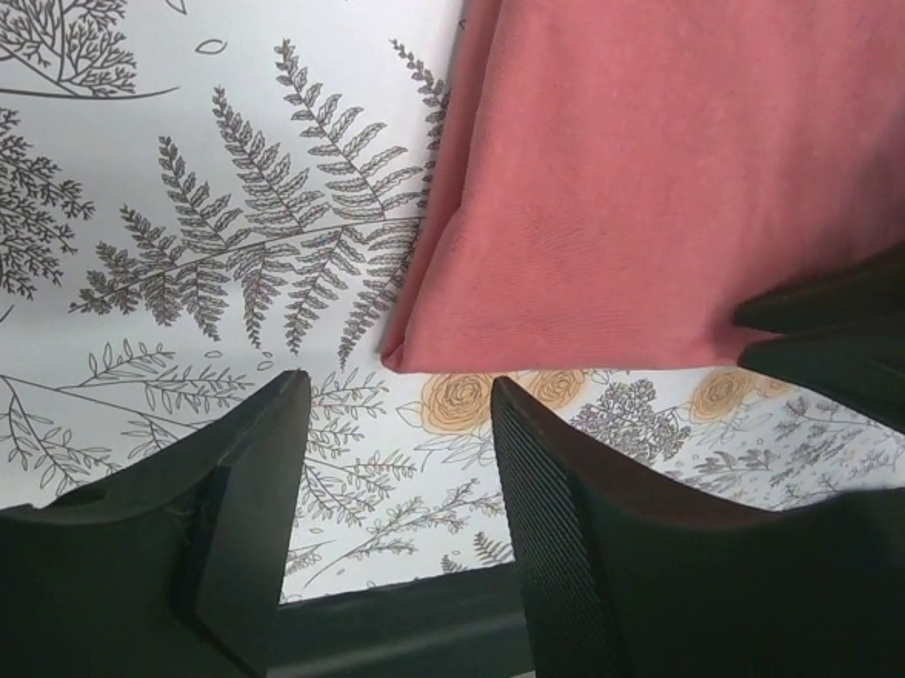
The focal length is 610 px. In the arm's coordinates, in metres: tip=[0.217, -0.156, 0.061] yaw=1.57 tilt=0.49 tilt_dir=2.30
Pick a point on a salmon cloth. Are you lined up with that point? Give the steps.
Salmon cloth: at (674, 136)
Spot straight below the gripper: (338, 294)
Offset right in the picture ≈ 0.108 m
Offset up in the picture ≈ 0.042 m
Picture right, in the arm's axes = (cos(yaw), sin(yaw)) = (cos(1.57), sin(1.57)) = (0.001, 1.000)
Picture up, in the arm's axes = (-sin(yaw), cos(yaw)) = (-1.000, 0.001)
Move = offset right × picture right + offset up × picture up = 0.108 × (0.001, 1.000) + 0.042 × (-1.000, 0.001) = (-0.042, 0.108) m
Goal = tip + move = (0.217, -0.156) + (-0.042, 0.108) = (0.175, -0.048) m
Length of the move = √((-0.042)² + 0.108²) = 0.116 m
Lined up (within 0.02 m)? 0.116 ≥ 0.02, so no
